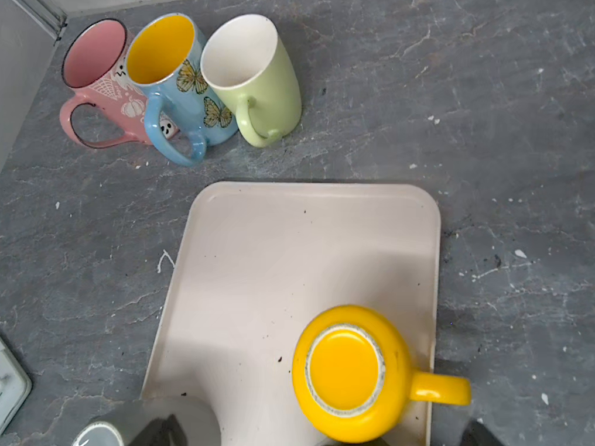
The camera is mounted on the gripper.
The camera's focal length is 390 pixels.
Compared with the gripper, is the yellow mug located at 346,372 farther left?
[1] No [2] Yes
1
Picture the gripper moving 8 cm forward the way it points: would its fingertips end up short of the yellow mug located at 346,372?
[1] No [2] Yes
2
